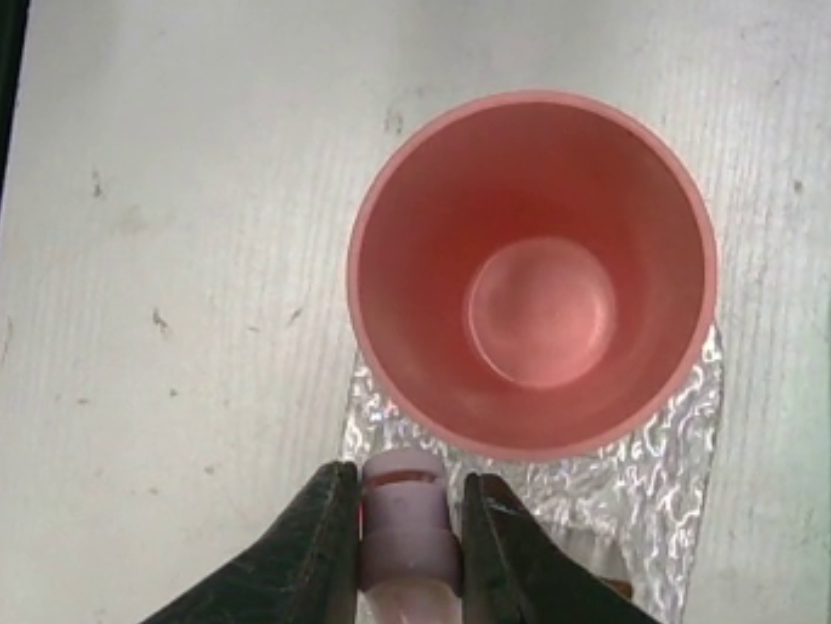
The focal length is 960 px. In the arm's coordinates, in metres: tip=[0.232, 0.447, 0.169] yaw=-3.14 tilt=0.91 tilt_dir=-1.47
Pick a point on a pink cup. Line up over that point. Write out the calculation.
Pink cup: pixel (533, 239)
Where the gripper would land: (408, 495)
Offset right in the picture ≈ 0.016 m
Offset up in the picture ≈ 0.068 m
Picture right, in the arm's axes = (cos(yaw), sin(yaw)) = (cos(-3.14), sin(-3.14)) = (-1.000, -0.002)
Picture up, in the arm's axes = (-sin(yaw), cos(yaw)) = (0.002, -1.000)
Move = offset right * picture right + offset up * picture up = 0.016 * (-1.000, -0.002) + 0.068 * (0.002, -1.000) = (-0.016, -0.068) m
Goal = tip + move = (0.232, 0.447) + (-0.016, -0.068) = (0.216, 0.379) m
Distance to move = sqrt((-0.016)^2 + (-0.068)^2) = 0.070 m
Lined up before the move (within 0.02 m)? 0.070 >= 0.02, so no
